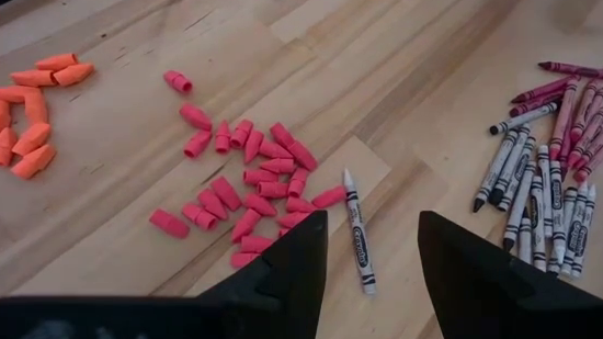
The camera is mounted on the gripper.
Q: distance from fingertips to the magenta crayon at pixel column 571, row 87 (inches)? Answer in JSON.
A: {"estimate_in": 13.0}
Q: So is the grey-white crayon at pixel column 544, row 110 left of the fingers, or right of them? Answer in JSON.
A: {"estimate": "right"}
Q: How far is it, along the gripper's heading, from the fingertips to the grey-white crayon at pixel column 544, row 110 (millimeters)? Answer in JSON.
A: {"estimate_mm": 237}
